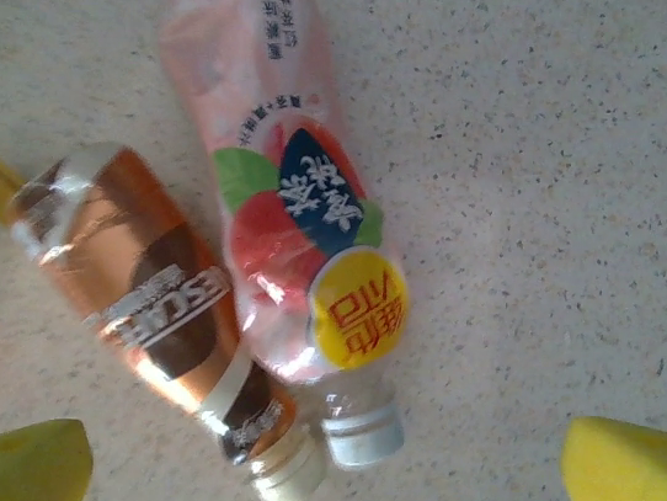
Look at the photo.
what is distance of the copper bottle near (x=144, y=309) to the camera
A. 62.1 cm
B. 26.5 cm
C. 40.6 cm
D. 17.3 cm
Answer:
D
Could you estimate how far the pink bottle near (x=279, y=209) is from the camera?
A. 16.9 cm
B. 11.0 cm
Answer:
A
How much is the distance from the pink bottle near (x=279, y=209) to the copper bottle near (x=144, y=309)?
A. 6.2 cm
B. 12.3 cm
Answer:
A
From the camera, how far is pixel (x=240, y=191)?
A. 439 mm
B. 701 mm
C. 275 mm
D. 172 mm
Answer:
D
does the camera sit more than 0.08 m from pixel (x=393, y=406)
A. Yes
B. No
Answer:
A
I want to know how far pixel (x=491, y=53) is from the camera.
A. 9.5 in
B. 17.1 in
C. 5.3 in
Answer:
A
